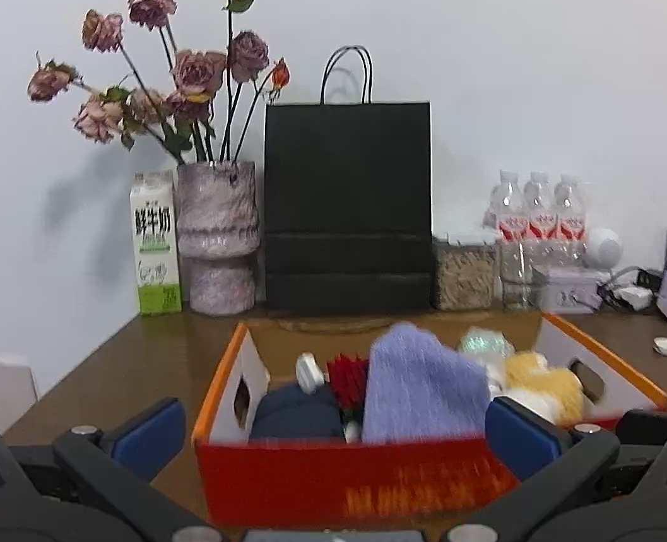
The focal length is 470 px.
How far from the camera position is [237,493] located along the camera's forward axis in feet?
0.841

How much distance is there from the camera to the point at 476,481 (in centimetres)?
26.0

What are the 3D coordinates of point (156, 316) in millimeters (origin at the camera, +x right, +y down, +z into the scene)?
(-284, 72, 720)

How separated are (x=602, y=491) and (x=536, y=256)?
0.714 m

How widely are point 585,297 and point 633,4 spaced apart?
621 millimetres

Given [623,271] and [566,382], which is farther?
[623,271]

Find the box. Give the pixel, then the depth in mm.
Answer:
(341, 469), 252 mm

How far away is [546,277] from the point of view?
69.6cm

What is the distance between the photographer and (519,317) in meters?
0.474

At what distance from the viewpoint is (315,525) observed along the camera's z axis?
0.868ft

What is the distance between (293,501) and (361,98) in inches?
26.21

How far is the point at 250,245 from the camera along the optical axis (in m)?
0.717

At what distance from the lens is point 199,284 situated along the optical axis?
0.726 m

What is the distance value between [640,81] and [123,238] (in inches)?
41.24

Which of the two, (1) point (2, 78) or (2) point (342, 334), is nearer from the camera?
(2) point (342, 334)

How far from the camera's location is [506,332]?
474 mm

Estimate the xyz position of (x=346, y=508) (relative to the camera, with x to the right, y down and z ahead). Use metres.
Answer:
(0.008, 0.144, 0.261)

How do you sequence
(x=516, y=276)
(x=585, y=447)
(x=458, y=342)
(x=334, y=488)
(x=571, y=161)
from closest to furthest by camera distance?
(x=585, y=447) < (x=334, y=488) < (x=458, y=342) < (x=516, y=276) < (x=571, y=161)
